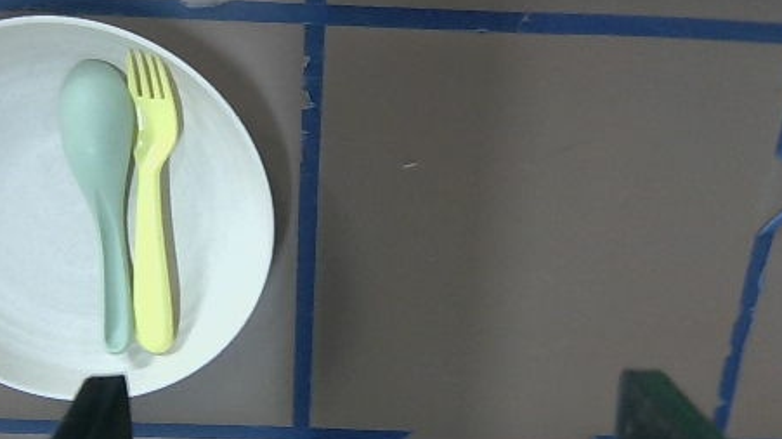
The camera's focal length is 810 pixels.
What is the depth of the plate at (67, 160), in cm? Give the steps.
Physical size ≈ 20.1 cm
Edges: (67, 18), (67, 398)
Size in the image = 398 − 18 = 380 px
Distance from the camera = focal length × physical size / size in the image = 810 × 20.1 / 380 = 42.8 cm
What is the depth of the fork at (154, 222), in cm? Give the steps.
Physical size ≈ 15.5 cm
Edges: (152, 54), (157, 352)
Size in the image = √((157 − 152)² + (352 − 54)²) = 298 px
Distance from the camera = focal length × physical size / size in the image = 810 × 15.5 / 298 = 42.1 cm
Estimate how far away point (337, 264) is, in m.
0.434
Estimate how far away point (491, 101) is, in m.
0.403
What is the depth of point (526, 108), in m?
0.404
